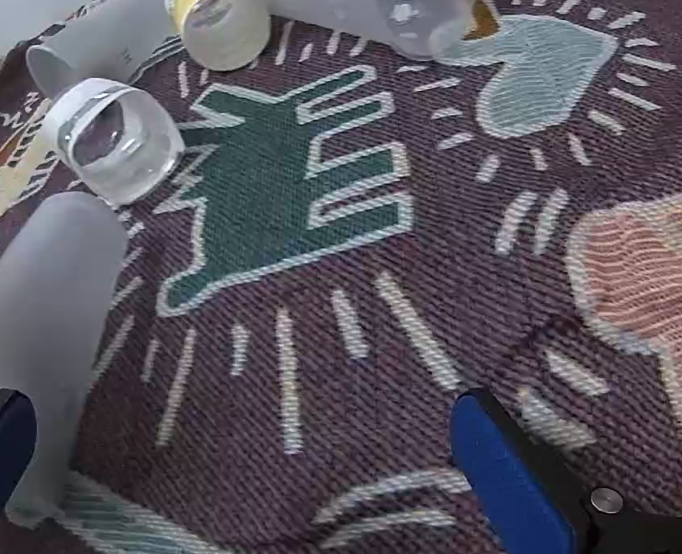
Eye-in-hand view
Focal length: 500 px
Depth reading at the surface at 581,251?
161mm

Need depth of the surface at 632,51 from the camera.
216mm

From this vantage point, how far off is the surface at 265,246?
227mm

